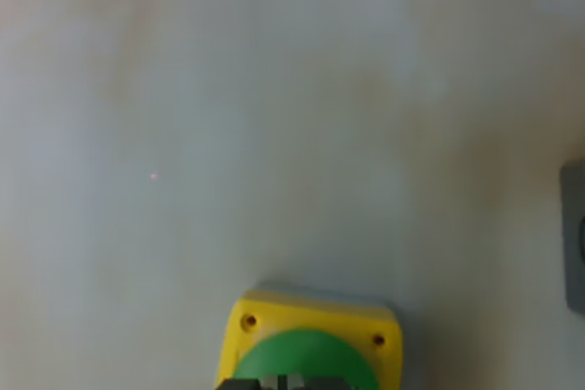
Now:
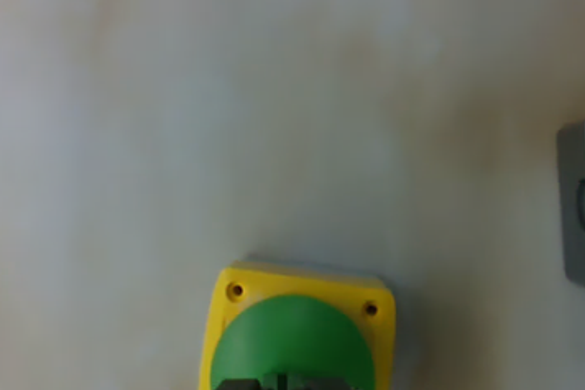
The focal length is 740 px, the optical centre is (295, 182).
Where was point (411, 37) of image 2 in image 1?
[419, 73]
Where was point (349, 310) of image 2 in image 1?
[357, 342]
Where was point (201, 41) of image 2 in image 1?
[216, 75]
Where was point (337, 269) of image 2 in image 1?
[346, 297]
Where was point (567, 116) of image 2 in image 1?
[570, 153]
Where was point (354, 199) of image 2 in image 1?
[362, 230]
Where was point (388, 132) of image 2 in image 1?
[396, 165]
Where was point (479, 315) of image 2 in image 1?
[482, 343]
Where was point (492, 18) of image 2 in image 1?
[497, 57]
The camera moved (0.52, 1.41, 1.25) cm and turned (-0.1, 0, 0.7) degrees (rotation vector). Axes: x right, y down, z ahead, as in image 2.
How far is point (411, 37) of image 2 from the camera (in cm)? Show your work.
In image 1: (419, 73)
Lens distortion: small
Corrected for the turn = (419, 73) rotated by (0.1, 0, -0.7) degrees = (418, 70)
Shift in y = 70 - 37 = 33 px
Pixels from centre = 70 - 182 = -112 px
Depth = (focal length * move down - pixels from centre * move ahead) / shift = (740 * 1.41 - (-112) * 1.25) / 33 = (1043.4 - (-140)) / 33 = 1183.4 / 33 = 35.9 cm
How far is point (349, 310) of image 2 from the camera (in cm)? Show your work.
In image 1: (357, 342)
Lens distortion: small
Corrected for the turn = (357, 342) rotated by (0.1, 0, -0.7) degrees = (359, 340)
Shift in y = 340 - 310 = 30 px
Pixels from centre = 340 - 182 = 158 px
Depth = (focal length * move down - pixels from centre * move ahead) / shift = (740 * 1.41 - 158 * 1.25) / 30 = (1043.4 - 197.5) / 30 = 845.9 / 30 = 28.2 cm
